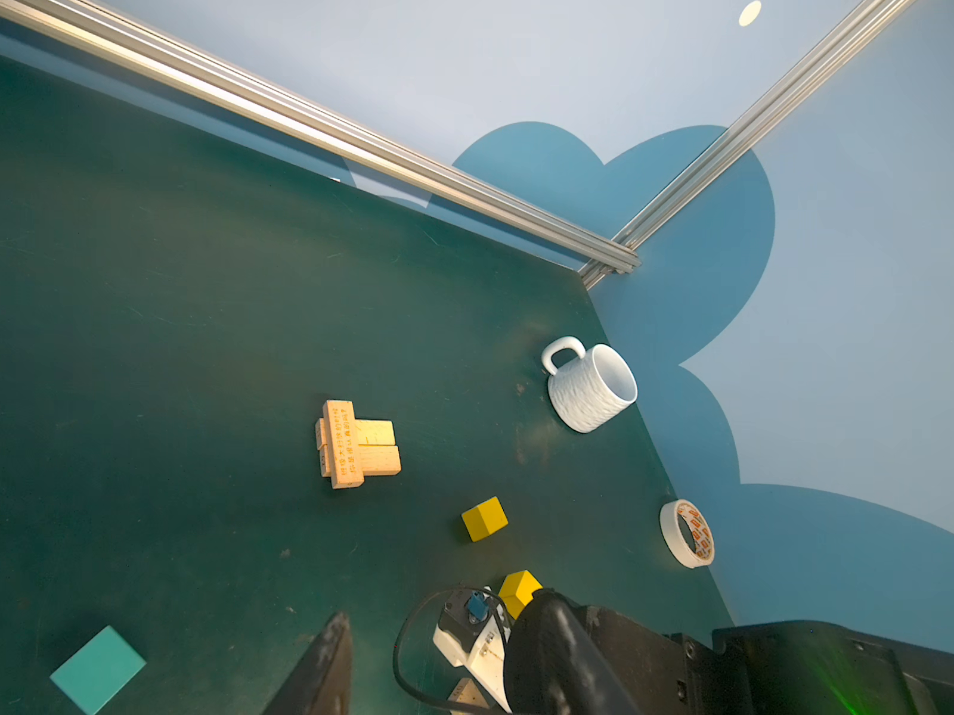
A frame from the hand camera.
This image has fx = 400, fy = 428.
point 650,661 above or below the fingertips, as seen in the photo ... Below
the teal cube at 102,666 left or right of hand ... Left
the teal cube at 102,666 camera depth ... 0.22m
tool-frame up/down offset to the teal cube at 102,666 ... 0.13m down
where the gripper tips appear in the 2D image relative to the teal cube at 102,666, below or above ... Above
